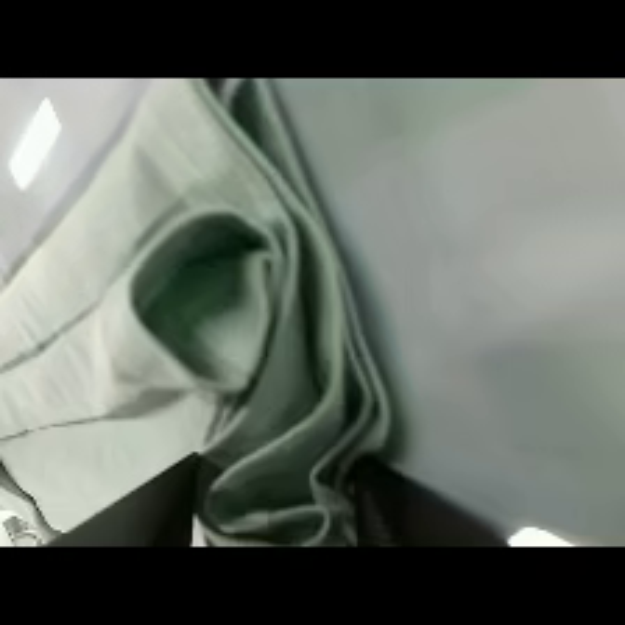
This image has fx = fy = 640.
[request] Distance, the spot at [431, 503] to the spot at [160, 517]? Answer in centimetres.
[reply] 6.4cm.
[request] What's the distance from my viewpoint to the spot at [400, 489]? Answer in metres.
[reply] 0.162m.
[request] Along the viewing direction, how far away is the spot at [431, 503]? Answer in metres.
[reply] 0.154m.
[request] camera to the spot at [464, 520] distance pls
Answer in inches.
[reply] 5.7in.
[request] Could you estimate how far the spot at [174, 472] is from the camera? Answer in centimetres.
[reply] 17.4cm.
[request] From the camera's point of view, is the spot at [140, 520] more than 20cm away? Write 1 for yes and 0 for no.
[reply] 0
